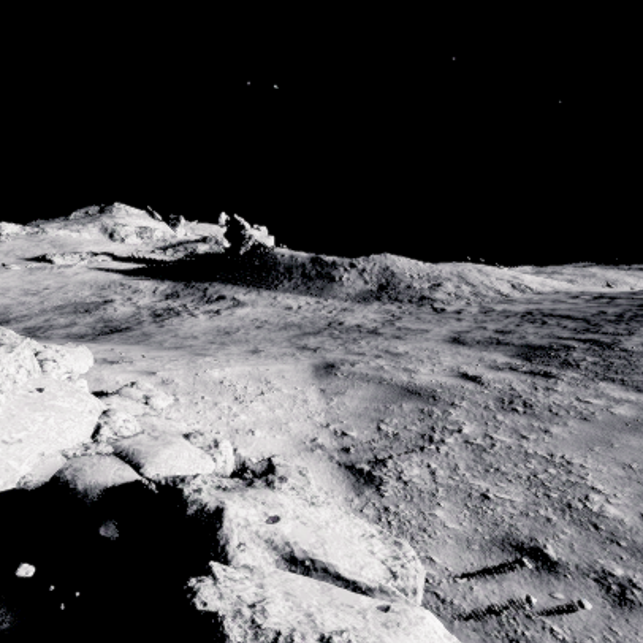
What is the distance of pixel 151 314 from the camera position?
21.6 meters

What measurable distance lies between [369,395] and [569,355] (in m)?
4.07

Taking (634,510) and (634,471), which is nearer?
(634,510)

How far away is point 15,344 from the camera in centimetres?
301

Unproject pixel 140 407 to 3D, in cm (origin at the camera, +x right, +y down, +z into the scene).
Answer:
(-139, 65, 377)

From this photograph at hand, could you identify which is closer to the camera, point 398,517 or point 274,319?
point 398,517

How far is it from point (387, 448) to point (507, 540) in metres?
1.48

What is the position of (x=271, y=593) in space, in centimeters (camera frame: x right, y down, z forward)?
(-20, 103, 199)

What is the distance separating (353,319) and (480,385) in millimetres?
10876

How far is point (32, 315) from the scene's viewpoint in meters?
20.2

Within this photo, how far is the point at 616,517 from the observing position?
3.58 meters

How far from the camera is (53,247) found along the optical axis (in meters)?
41.1

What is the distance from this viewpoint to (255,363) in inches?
295

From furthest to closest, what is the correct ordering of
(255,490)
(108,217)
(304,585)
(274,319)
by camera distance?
(108,217)
(274,319)
(255,490)
(304,585)

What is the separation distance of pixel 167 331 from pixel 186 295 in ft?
45.4

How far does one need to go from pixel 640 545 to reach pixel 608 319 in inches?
432

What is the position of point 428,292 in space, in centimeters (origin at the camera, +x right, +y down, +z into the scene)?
(486, -145, 2462)

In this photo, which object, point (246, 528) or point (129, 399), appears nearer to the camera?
point (246, 528)

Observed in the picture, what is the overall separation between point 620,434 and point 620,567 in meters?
2.10

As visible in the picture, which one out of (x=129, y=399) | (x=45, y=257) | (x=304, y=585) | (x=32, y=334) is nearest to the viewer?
(x=304, y=585)

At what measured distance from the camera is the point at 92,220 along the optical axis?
5164 cm

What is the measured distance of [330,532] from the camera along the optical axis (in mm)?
2515

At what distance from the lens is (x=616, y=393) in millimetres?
6285
